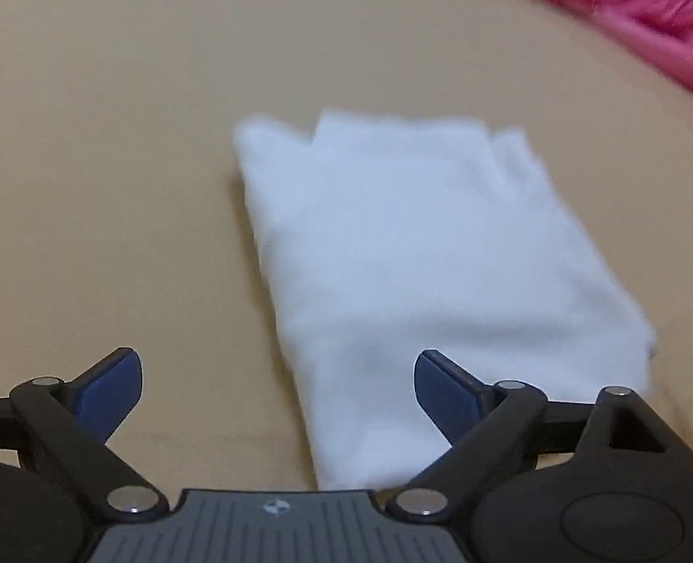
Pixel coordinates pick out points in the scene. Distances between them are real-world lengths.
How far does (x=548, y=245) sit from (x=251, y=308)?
0.197m

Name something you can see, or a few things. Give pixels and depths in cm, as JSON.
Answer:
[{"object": "folded white garment", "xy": [419, 259], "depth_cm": 28.1}]

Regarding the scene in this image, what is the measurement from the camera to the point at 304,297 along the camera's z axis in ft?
0.848

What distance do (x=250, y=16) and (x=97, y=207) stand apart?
46.7cm

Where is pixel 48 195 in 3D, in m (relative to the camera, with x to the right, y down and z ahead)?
(-0.232, -0.064, 0.330)

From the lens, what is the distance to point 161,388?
24.8 cm

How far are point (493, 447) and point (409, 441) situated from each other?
14.6 centimetres

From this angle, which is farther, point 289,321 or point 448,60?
point 448,60

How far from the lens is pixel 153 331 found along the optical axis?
271 mm

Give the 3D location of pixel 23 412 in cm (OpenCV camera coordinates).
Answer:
(-6.0, 2.6, 7.6)

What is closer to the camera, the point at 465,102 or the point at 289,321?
the point at 289,321

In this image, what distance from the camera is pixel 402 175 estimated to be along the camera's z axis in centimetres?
33.0

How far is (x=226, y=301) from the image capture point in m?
0.295

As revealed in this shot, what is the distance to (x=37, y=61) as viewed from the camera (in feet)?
1.585

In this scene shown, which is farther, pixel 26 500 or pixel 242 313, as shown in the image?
pixel 242 313

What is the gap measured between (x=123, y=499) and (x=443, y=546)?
43 millimetres

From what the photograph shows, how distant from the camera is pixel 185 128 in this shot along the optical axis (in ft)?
1.373

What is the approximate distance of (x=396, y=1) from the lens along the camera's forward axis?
0.791 meters
